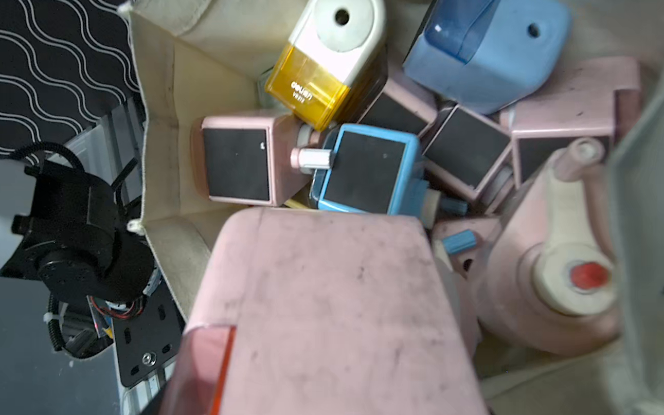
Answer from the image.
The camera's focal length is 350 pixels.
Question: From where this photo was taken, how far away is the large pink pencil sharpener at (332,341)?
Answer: 70 mm

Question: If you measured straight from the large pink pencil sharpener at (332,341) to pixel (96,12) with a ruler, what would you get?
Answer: 547 mm

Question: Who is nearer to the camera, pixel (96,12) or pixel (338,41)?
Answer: pixel (338,41)

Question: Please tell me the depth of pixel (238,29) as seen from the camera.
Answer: 218 mm

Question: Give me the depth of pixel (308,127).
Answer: 230 mm

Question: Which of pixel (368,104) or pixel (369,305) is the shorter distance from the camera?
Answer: pixel (369,305)

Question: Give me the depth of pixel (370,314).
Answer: 75 mm

